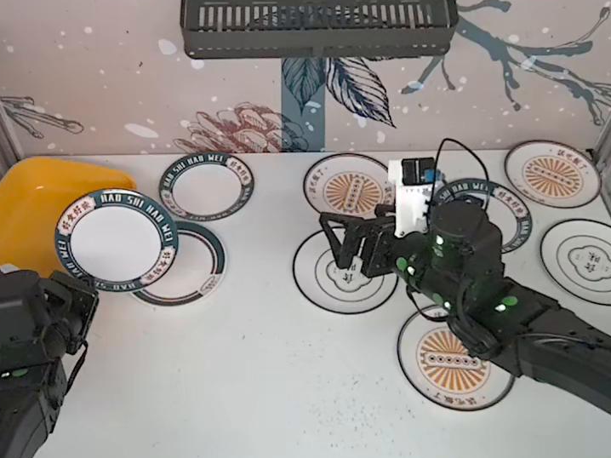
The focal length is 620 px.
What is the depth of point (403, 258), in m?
0.70
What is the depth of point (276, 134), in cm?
123.2
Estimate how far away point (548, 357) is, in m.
0.57
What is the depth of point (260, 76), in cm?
113.9
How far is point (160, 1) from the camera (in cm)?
101.8
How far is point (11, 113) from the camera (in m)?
1.18
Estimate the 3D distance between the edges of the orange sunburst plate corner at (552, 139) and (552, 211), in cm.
17.3
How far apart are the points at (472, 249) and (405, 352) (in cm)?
39.3
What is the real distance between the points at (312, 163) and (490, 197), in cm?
34.1
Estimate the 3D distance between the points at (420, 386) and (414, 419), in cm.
4.7
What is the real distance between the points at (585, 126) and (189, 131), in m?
0.78
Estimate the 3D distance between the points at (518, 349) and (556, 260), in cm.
53.7
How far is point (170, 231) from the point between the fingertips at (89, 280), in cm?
14.4
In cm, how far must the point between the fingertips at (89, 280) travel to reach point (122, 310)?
15.1
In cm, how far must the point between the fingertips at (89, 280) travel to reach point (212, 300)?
21.4
